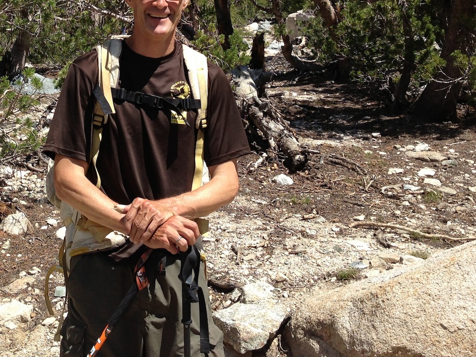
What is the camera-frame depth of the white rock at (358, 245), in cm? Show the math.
Opposite edges: (347, 242), (369, 247)
Physical size across the view ≈ 18.7 cm
Size in the image = sqrt((369 - 347)^2 + (247 - 242)^2) = 23 px
Focal length ≈ 600 px
Depth = focal length * physical size / size in the image = 600 * 18.7 / 23 = 487.8 cm
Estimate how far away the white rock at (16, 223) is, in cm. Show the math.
Opposite edges: (2, 223), (27, 223)
Physical size across the view ≈ 22.1 cm
Size in the image = 27 - 2 = 25 px
Depth = focal length * physical size / size in the image = 600 * 22.1 / 25 = 530.4 cm
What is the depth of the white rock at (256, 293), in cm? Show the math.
Opposite edges: (240, 294), (273, 294)
Physical size across the view ≈ 22.8 cm
Size in the image = 273 - 240 = 33 px
Depth = focal length * physical size / size in the image = 600 * 22.8 / 33 = 414.5 cm
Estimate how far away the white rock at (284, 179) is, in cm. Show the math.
Opposite edges: (275, 176), (292, 184)
Physical size across the view ≈ 21.4 cm
Size in the image = sqrt((292 - 275)^2 + (184 - 176)^2) = 19 px
Depth = focal length * physical size / size in the image = 600 * 21.4 / 19 = 675.8 cm
